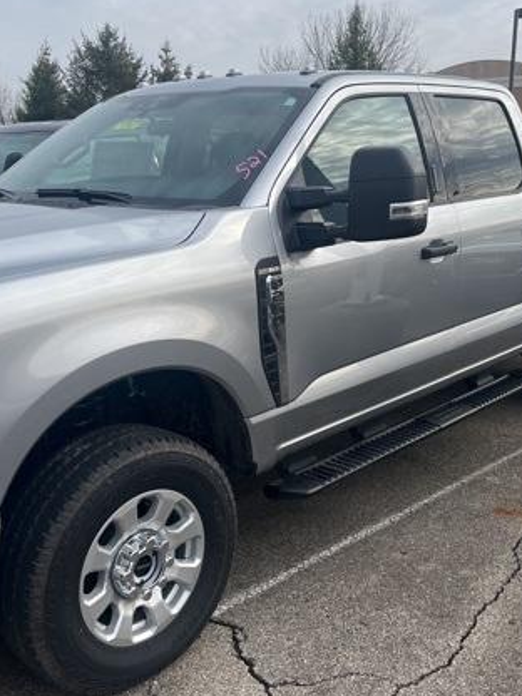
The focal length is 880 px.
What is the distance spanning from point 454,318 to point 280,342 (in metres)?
1.35

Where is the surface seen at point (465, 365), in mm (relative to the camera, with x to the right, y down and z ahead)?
(1034, 88, 4439)

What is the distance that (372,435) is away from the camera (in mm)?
3914

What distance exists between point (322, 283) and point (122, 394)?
0.87 m

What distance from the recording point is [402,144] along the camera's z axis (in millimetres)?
3992

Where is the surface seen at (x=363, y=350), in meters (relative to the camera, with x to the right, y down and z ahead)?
(0.42, 0.01, 3.60)

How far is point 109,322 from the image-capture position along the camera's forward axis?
2553 mm

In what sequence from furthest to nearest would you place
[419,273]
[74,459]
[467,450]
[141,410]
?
1. [467,450]
2. [419,273]
3. [141,410]
4. [74,459]

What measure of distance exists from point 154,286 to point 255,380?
0.57 m

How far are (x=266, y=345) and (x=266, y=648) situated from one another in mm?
1055

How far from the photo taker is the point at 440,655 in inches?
119

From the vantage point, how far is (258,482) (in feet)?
15.1

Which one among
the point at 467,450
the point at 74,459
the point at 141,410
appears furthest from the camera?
the point at 467,450

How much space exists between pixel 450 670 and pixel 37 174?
8.65ft

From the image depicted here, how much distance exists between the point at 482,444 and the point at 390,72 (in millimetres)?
2185

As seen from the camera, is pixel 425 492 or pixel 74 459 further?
pixel 425 492

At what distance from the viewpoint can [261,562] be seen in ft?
12.2

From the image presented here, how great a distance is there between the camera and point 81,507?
250cm

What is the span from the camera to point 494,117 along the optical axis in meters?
4.79

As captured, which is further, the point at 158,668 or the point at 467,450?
the point at 467,450

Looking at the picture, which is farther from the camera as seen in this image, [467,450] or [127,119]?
[467,450]

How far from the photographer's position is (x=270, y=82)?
12.4ft

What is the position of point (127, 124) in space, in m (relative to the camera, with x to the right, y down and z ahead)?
(-0.60, -1.01, 3.92)
